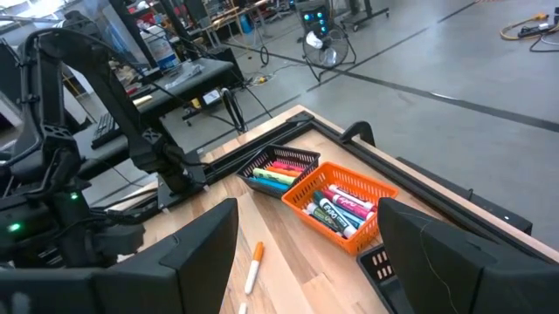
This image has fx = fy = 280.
Suppose a coordinate system puts the red marker at <348, 205> at a lower x than the orange-capped marker at <258, 249>. Toward which image side, left or right, does x increase?
Answer:
left
To tow the orange-capped marker at <258, 249> over to the red marker at <348, 205>, which way should the robot drag it, right or left?
Answer:
right
